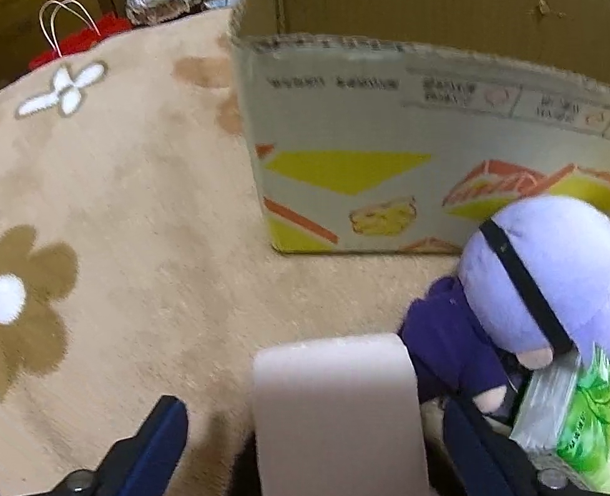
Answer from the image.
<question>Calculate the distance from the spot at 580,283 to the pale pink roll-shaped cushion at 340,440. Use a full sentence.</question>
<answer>The pale pink roll-shaped cushion at 340,440 lies at a distance from the spot at 580,283 of about 3.4 in.</answer>
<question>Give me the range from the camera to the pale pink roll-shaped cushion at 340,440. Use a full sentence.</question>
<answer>The pale pink roll-shaped cushion at 340,440 appears at a camera distance of 3.9 in.</answer>
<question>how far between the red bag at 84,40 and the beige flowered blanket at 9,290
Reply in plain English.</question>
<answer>Straight-line distance, the red bag at 84,40 to the beige flowered blanket at 9,290: 27.9 in.</answer>
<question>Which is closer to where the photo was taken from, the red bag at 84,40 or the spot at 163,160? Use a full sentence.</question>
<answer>Checking the red bag at 84,40 against the spot at 163,160, the one with less depth is the spot at 163,160.</answer>
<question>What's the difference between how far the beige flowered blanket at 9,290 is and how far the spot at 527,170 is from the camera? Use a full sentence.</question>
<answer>The camera's distance to the beige flowered blanket at 9,290 is greater than its distance to the spot at 527,170 by 2.2 in.</answer>
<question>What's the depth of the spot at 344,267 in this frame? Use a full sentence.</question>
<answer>The z-distance from the camera to the spot at 344,267 is 7.2 in.</answer>
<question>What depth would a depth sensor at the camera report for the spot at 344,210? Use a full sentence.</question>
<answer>The range from the camera to the spot at 344,210 is 5.9 in.</answer>
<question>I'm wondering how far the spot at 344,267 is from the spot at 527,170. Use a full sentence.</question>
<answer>Measured in 3D, the distance from the spot at 527,170 to the spot at 344,267 is 3.7 in.</answer>
